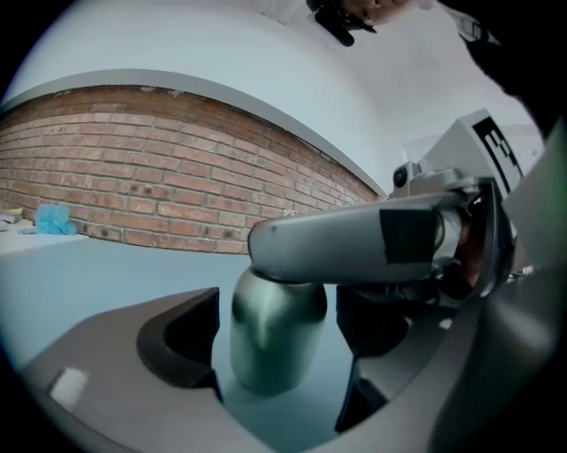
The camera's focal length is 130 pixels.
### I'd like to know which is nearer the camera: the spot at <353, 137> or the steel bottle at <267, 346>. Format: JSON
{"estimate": "steel bottle at <267, 346>"}

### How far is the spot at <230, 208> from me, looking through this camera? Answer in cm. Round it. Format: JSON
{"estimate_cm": 52}

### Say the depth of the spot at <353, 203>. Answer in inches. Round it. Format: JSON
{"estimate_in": 40}

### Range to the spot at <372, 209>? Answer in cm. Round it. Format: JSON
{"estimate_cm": 4}

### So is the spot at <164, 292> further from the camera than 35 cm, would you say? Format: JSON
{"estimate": false}

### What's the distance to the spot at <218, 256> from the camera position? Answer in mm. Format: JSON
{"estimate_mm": 470}

